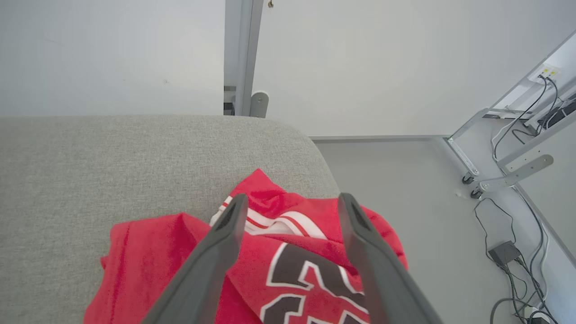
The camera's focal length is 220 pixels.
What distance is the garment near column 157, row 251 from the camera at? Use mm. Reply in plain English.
About 179 millimetres from the camera.
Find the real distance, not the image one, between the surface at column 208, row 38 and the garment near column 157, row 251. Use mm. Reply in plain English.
351 millimetres or so.
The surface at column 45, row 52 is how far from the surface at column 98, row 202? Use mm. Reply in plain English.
Close to 275 millimetres.
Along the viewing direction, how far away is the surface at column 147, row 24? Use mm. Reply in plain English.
Around 334 millimetres.
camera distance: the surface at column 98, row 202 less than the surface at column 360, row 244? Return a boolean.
False
